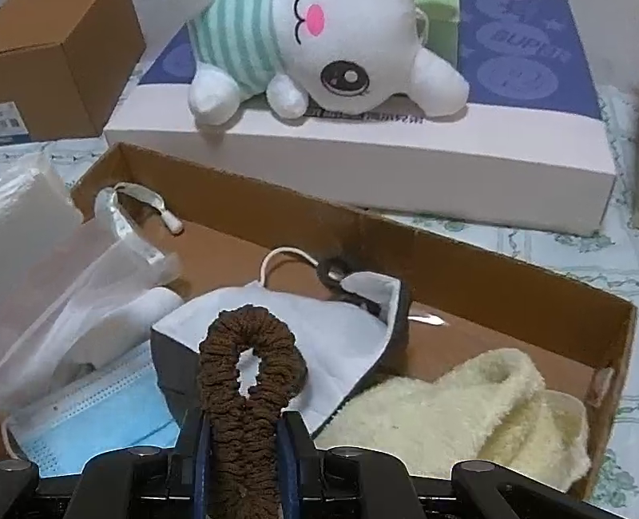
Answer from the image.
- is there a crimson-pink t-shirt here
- no
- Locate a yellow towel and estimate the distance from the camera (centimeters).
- (468, 410), 20.8 centimetres
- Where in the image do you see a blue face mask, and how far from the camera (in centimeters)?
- (93, 425), 26.4 centimetres
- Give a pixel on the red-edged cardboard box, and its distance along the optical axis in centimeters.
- I can't see the red-edged cardboard box here.
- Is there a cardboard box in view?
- yes
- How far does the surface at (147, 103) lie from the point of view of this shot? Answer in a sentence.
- The depth is 40.8 centimetres.
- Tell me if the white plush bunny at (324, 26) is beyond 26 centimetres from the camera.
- yes
